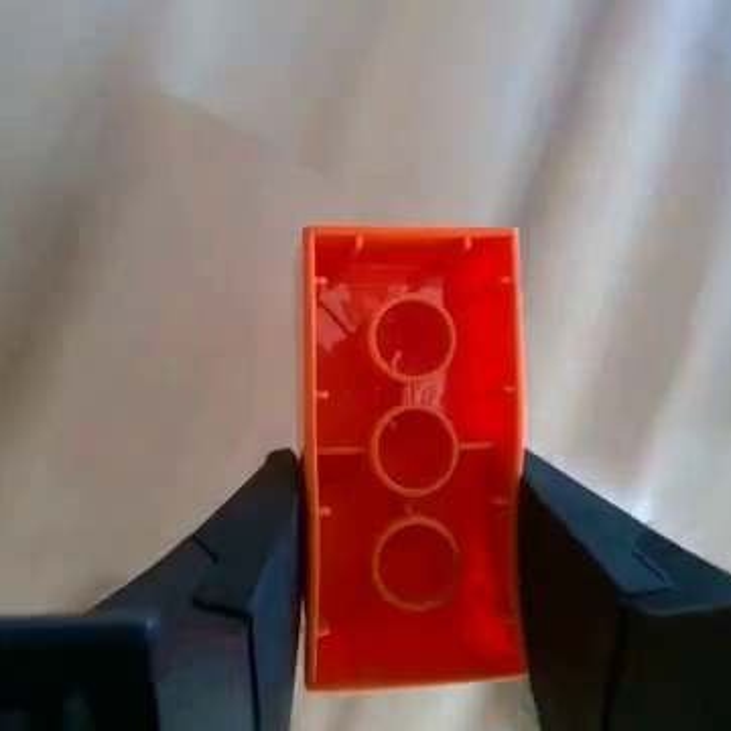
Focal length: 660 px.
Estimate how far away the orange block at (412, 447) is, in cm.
8.8
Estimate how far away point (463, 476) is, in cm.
9.2
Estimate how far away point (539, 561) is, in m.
0.08
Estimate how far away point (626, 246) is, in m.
0.18
